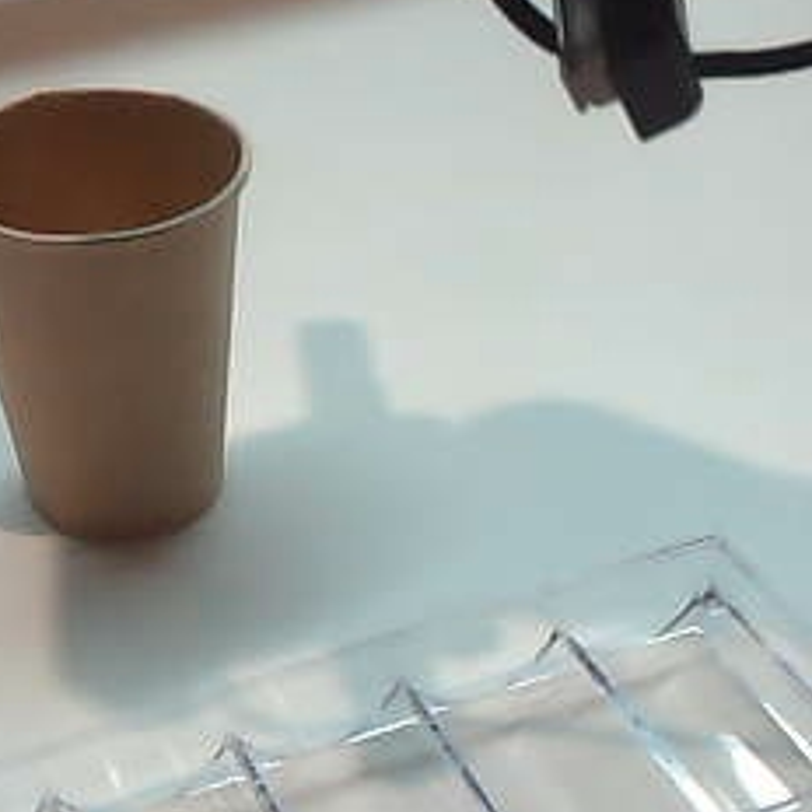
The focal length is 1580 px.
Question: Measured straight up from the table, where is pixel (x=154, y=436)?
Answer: It's 3.2cm up.

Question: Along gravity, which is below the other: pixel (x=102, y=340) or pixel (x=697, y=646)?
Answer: It's pixel (x=697, y=646).

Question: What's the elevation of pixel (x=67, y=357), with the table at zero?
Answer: It's 5.8cm up.

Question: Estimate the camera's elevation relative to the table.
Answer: It's 26.1cm up.

